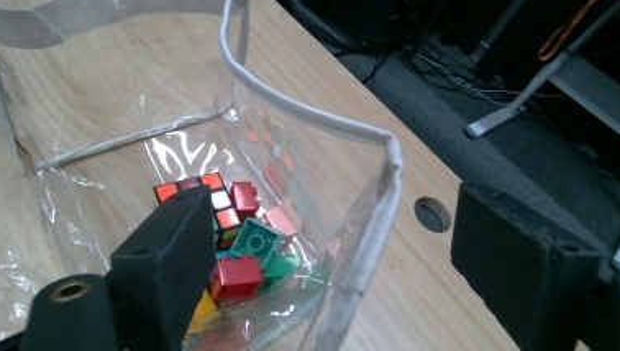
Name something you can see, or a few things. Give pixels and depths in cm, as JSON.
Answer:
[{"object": "cube", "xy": [220, 200], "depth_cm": 29.1}, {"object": "green brick", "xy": [255, 243], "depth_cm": 28.9}, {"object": "red brick", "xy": [237, 278], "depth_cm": 25.0}]

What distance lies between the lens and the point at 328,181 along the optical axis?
410 mm

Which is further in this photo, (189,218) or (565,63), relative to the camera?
(565,63)

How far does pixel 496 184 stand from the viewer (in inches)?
59.22

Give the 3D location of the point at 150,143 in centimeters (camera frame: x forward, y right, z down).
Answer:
(37.0, -16.7, -3.3)

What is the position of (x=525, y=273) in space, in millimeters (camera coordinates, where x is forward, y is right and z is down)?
(71, 43, 19)

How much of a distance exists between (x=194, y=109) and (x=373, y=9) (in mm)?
1418

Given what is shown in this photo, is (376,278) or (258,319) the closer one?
(258,319)

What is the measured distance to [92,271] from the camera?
281 mm

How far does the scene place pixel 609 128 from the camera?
69.57 inches

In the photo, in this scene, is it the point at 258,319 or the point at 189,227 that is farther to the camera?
the point at 258,319

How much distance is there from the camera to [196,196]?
8.8cm

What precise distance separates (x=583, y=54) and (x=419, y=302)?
1776mm

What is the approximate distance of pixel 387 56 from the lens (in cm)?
182.8

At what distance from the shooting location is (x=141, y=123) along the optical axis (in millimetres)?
382

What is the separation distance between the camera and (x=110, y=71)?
0.41m

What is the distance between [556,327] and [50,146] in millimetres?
405

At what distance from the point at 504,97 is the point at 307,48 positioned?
1.70m
